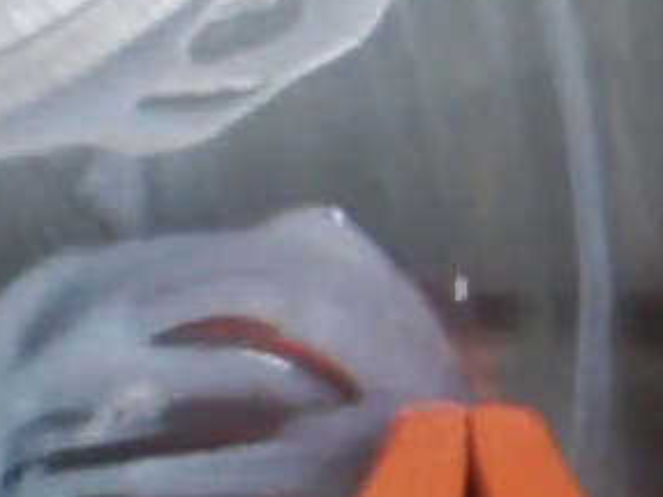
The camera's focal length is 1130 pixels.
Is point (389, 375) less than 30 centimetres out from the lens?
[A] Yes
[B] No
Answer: A
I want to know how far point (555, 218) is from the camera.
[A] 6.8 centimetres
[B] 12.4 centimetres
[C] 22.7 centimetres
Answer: B
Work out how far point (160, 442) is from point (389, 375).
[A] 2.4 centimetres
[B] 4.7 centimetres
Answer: A
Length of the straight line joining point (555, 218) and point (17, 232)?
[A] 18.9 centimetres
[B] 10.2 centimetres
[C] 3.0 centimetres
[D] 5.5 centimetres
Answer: D
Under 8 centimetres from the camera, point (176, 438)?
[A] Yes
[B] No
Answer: B
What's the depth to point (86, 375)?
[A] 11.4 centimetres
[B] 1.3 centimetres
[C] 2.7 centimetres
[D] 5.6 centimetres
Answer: A
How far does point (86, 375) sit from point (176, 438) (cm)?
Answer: 1.1 centimetres
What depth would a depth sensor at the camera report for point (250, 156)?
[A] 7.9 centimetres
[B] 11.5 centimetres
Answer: B
